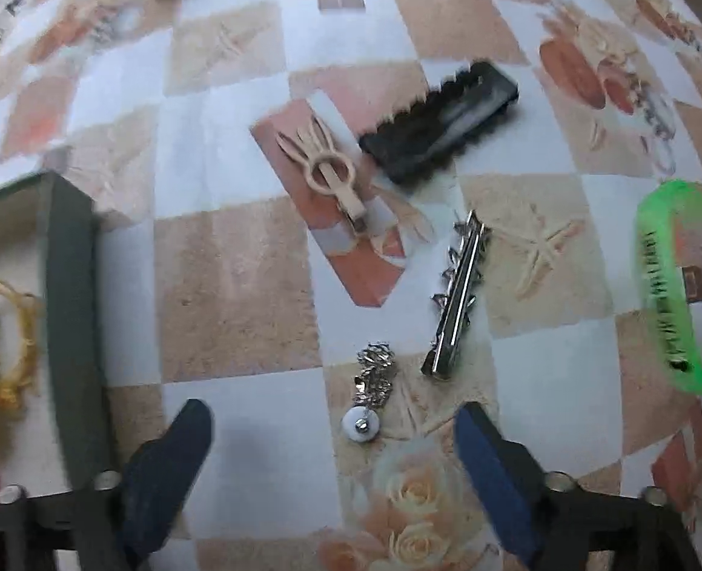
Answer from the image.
<question>please estimate depth for the green tray at pixel (76, 315)
Use millimetres. Digits only.</question>
<answer>114</answer>
<question>please estimate depth for the black clip at pixel (440, 121)
Use millimetres. Digits only.</question>
<answer>144</answer>
<question>please estimate depth for the spiky silver clip at pixel (458, 293)
Use millimetres. Digits only.</question>
<answer>131</answer>
<question>please estimate depth for pixel (327, 278)
Use millimetres. Digits only.</question>
<answer>137</answer>
<question>please estimate depth for pixel (390, 296)
Use millimetres. Digits only.</question>
<answer>136</answer>
<question>please estimate depth for the beige clip at pixel (330, 175)
Use millimetres. Digits only.</question>
<answer>142</answer>
<question>distance from camera to the small silver charm at pixel (367, 394) (millimetres)? Digits only.</question>
<answer>129</answer>
<question>Distance of pixel (175, 330) from the lens (millimetres)? Digits only.</question>
<answer>132</answer>
